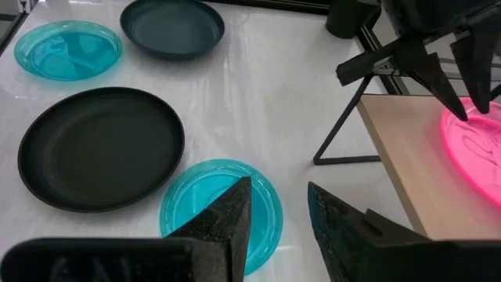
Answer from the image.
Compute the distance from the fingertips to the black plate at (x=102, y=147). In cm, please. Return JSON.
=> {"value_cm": 32.7}
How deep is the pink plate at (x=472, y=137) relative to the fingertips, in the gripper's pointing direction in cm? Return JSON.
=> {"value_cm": 17.3}
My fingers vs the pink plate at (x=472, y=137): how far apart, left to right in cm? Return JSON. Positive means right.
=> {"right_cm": 23.9}
